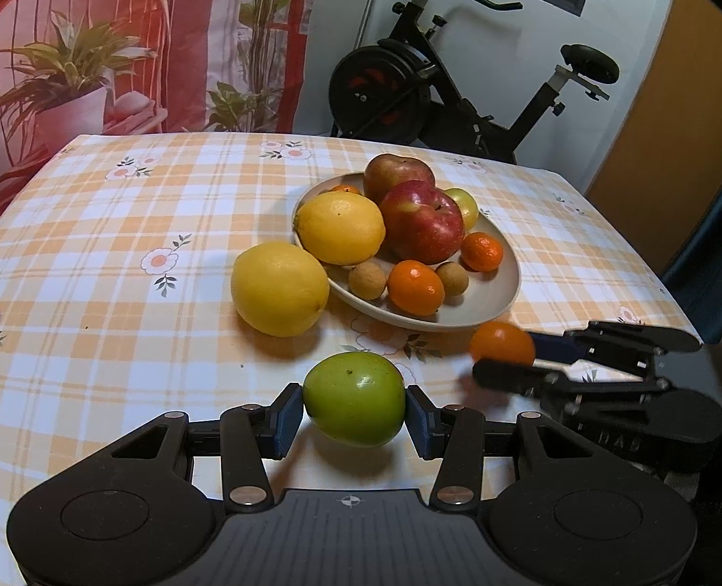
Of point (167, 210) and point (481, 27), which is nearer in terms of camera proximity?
point (167, 210)

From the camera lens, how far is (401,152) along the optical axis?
47.4 cm

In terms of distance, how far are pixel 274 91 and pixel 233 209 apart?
734 millimetres

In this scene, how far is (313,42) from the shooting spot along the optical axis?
1.226 m

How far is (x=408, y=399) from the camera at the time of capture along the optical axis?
13.7 centimetres

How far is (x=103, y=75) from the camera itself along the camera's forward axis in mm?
375

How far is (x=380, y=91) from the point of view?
1238 millimetres

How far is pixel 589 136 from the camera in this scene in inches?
43.05

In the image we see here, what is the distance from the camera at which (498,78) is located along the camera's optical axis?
1.191 meters

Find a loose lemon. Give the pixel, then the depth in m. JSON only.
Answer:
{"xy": [278, 289], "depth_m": 0.187}

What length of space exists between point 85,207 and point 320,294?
0.275m

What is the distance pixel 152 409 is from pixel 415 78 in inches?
51.89

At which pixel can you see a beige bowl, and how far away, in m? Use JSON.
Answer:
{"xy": [480, 305], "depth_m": 0.271}

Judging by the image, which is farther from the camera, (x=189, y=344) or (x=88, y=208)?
(x=88, y=208)

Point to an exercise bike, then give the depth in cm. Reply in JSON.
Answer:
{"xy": [449, 86], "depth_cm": 109.6}

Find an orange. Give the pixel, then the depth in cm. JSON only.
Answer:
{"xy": [502, 343], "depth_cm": 18.6}

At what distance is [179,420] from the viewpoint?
8.4 cm

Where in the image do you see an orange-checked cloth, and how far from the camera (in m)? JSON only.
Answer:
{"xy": [123, 253], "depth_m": 0.238}

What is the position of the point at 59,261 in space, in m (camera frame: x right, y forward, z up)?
(-0.253, 0.215, 0.030)

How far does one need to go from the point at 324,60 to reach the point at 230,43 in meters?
0.875

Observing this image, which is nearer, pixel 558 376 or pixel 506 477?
pixel 558 376

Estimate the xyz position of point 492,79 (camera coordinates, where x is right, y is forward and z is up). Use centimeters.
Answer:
(55.4, 120.9, 90.1)

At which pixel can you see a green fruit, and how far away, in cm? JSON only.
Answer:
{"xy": [353, 397], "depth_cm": 13.0}
